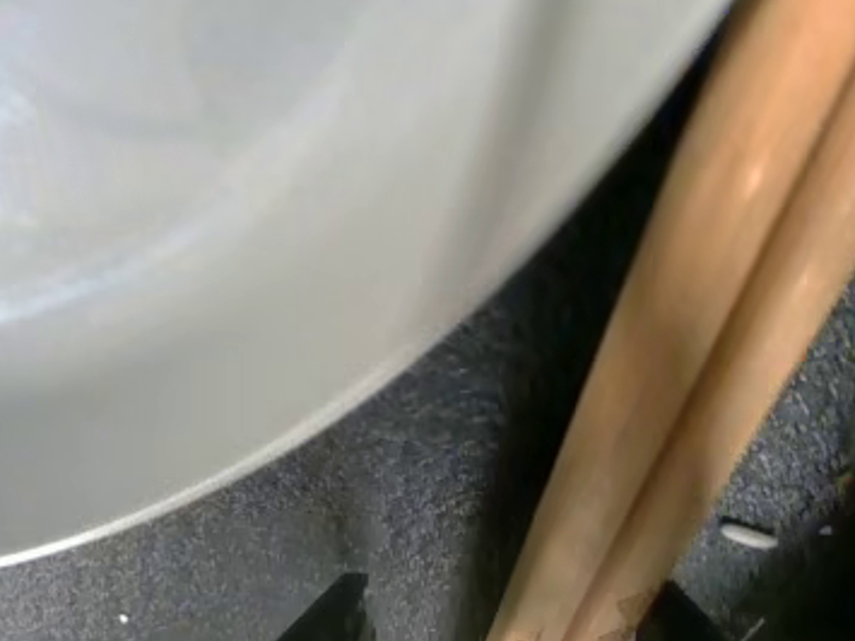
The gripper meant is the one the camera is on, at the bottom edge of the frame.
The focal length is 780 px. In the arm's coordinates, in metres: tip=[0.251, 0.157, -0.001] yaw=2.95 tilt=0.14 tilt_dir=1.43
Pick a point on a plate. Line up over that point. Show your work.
Plate: pixel (164, 143)
Going straight down, the gripper lands at: (489, 616)
Error right in the picture: about -0.028 m
Error up in the picture: about 0.058 m
Picture right, in the arm's axes = (cos(yaw), sin(yaw)) = (cos(2.95), sin(2.95)) = (-0.982, 0.190)
Picture up, in the arm's axes = (-sin(yaw), cos(yaw)) = (-0.190, -0.982)
Move = error right * picture right + error up * picture up = -0.028 * (-0.982, 0.190) + 0.058 * (-0.190, -0.982) = (0.016, -0.062) m
Goal = tip + move = (0.251, 0.157) + (0.016, -0.062) = (0.267, 0.095) m
Length of the move = sqrt(0.016^2 + (-0.062)^2) = 0.064 m
Lined up to begin with (within 0.02 m)? 0.064 >= 0.02, so no
